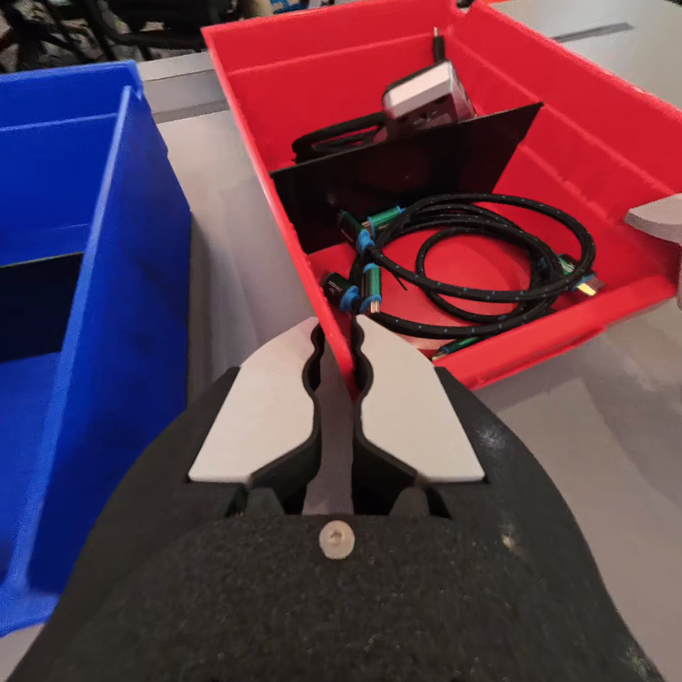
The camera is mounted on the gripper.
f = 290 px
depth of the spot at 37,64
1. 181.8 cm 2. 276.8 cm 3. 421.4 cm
1. 181.8 cm
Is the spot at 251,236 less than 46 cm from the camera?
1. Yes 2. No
1. Yes
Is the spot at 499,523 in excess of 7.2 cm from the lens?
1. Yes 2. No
2. No
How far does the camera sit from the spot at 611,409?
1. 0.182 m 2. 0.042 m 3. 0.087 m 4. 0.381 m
1. 0.182 m
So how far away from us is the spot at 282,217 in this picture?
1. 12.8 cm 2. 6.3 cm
1. 12.8 cm
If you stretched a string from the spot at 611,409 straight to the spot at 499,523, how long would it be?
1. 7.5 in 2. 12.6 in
1. 7.5 in
